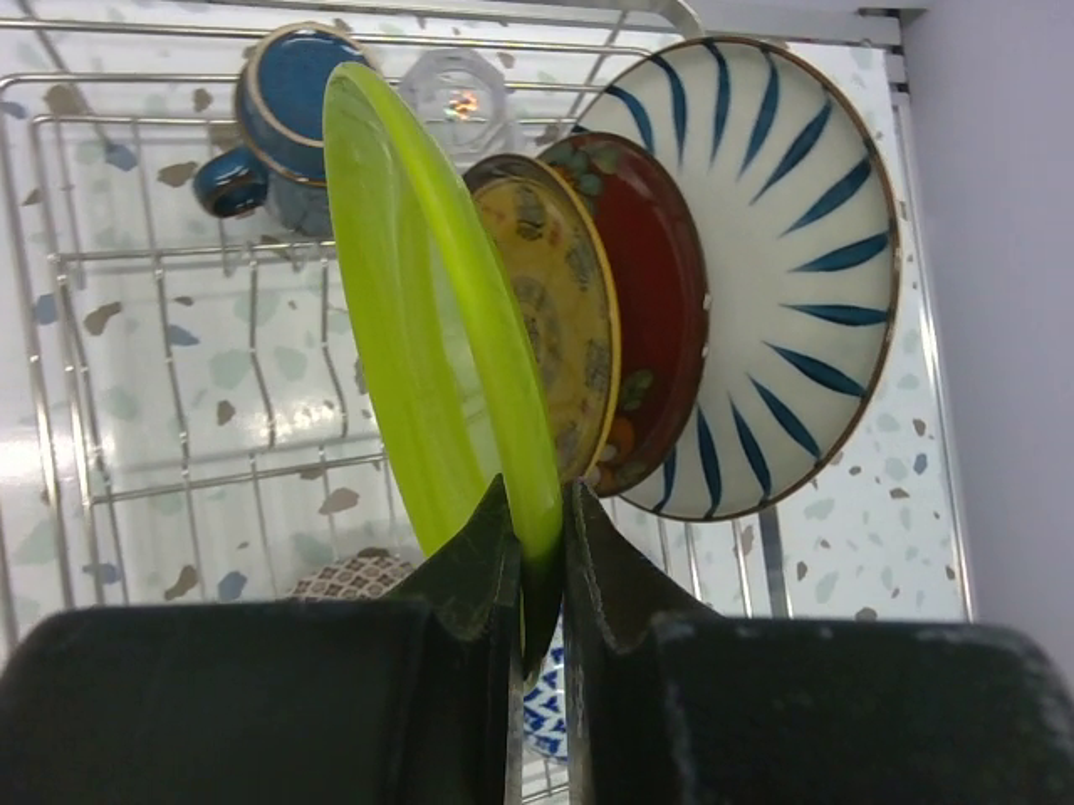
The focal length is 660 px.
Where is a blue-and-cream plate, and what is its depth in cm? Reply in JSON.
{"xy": [769, 155], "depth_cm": 25.5}
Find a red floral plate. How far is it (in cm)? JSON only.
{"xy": [640, 210], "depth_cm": 26.1}
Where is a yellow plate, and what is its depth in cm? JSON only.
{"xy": [542, 230], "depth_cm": 27.0}
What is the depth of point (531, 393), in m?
0.105
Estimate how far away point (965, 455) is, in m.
0.524
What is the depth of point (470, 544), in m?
0.103
